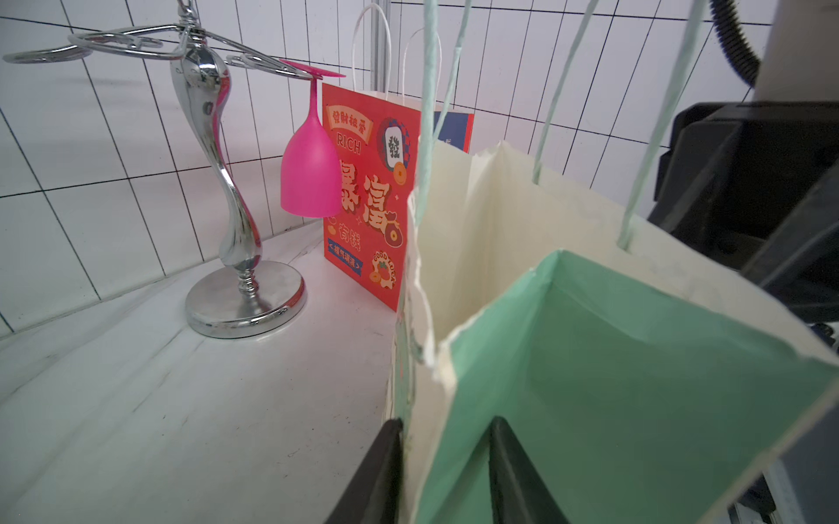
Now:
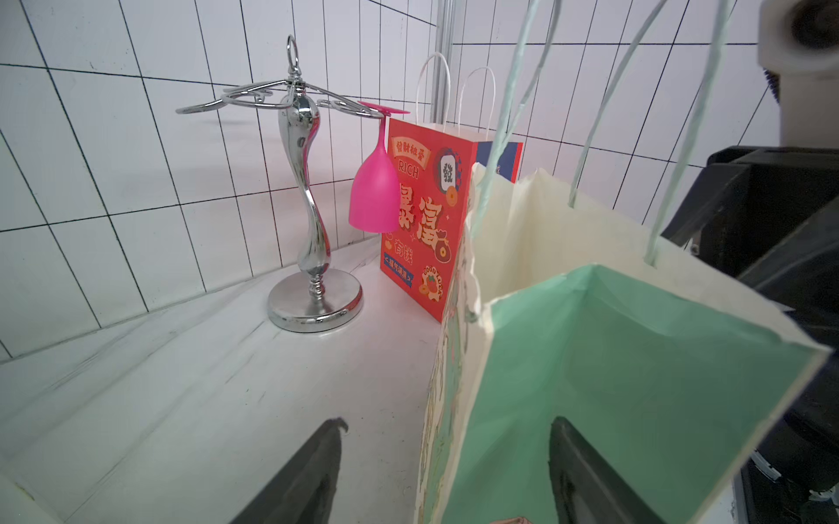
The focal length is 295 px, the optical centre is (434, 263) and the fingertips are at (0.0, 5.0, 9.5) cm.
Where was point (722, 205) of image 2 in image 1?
[714, 170]
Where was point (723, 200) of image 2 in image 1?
[716, 164]
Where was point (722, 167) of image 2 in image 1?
[708, 125]
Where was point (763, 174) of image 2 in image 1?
[750, 132]
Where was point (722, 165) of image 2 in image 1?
[705, 123]
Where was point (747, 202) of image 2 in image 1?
[731, 167]
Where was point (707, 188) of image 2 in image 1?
[699, 152]
